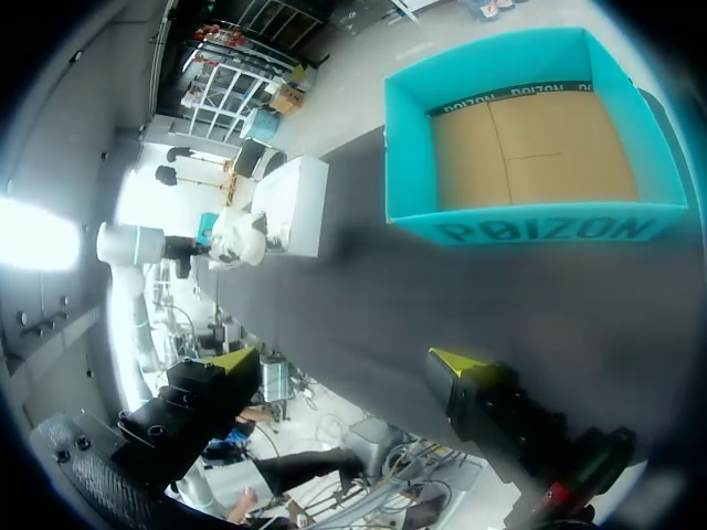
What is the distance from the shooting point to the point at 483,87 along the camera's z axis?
27.3 cm

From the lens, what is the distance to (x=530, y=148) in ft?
0.844

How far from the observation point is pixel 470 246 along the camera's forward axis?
1.153 ft

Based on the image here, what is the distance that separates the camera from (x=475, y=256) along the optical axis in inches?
13.51

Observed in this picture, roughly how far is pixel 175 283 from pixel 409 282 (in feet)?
14.393

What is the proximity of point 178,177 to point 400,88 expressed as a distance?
186.42 inches

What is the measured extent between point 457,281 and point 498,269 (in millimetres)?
75

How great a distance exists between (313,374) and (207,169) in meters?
4.728

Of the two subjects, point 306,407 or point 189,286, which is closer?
point 306,407

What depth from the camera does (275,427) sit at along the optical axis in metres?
2.440

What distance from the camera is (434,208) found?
15.13 inches

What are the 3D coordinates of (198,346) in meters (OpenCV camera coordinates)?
(-2.664, 1.437, 3.413)

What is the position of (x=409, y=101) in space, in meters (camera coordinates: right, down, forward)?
(0.121, -0.317, 0.353)

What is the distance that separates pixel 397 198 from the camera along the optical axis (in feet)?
1.005

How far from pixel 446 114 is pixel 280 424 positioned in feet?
10.494

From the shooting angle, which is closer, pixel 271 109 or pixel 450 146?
pixel 450 146

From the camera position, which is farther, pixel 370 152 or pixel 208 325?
pixel 208 325

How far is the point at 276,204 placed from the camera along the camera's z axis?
0.743 m

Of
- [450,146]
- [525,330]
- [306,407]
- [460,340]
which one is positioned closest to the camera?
[525,330]

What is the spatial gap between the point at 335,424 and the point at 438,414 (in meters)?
1.690

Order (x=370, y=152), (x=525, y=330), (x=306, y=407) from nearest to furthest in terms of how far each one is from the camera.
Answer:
(x=525, y=330) → (x=370, y=152) → (x=306, y=407)

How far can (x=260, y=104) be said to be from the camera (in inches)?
126.96

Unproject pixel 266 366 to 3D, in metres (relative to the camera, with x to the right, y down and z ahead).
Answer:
(-0.738, 0.925, 1.939)
